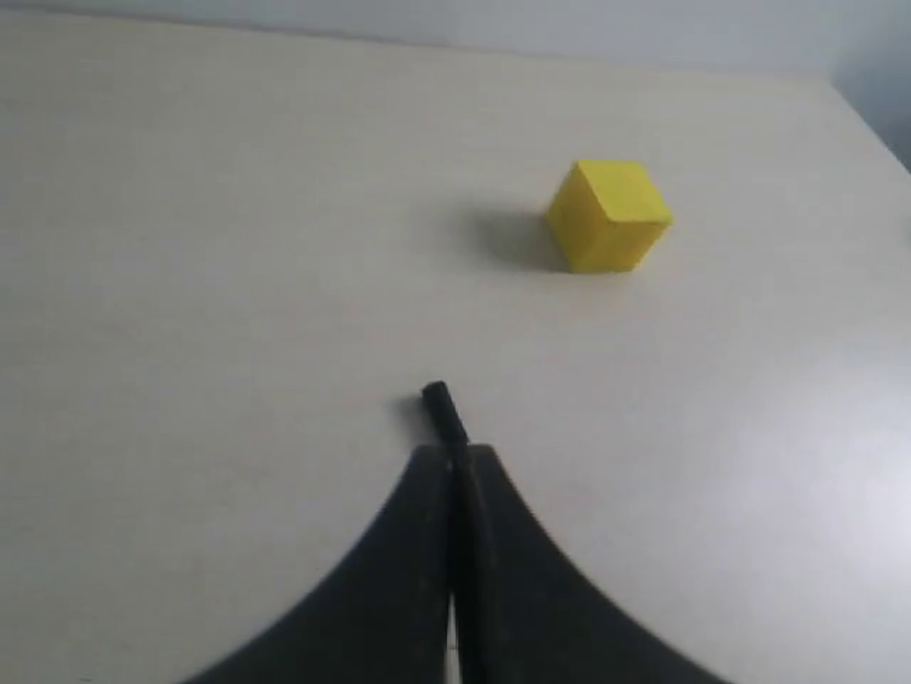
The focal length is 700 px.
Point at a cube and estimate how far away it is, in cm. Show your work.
Pixel: (609, 214)
Endpoints: (575, 164), (636, 265)
Apparent span = √((636 - 575)² + (265 - 164)²) = 118 px
Actual span ≈ 9.2 cm
Distance from the camera = focal length · actual span / apparent span = 700 · 9.2 / 118 = 54.6 cm
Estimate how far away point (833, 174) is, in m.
0.76
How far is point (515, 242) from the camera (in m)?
0.53
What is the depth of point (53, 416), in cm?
34.6
